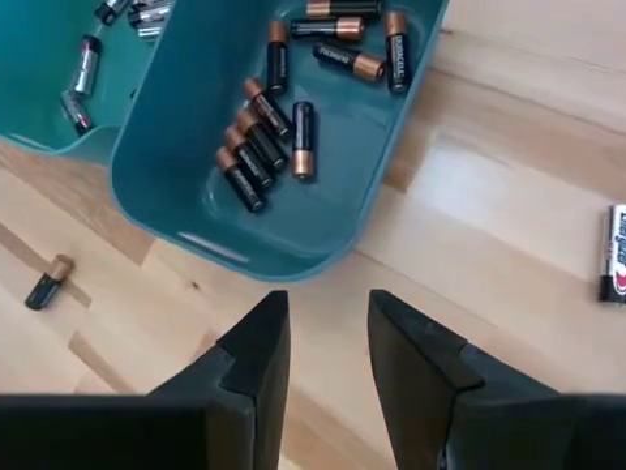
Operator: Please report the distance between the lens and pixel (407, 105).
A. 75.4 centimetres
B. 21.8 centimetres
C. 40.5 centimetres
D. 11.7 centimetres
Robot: B
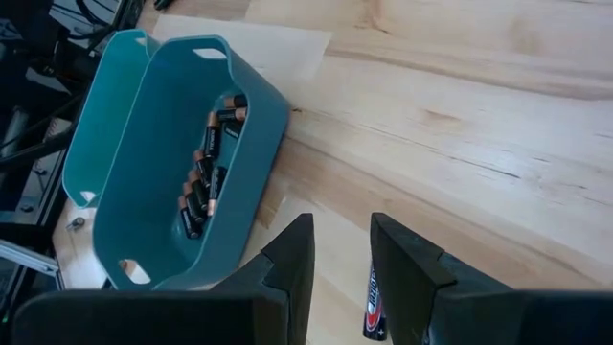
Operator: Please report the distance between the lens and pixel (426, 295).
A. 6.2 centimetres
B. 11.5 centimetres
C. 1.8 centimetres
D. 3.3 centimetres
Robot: A
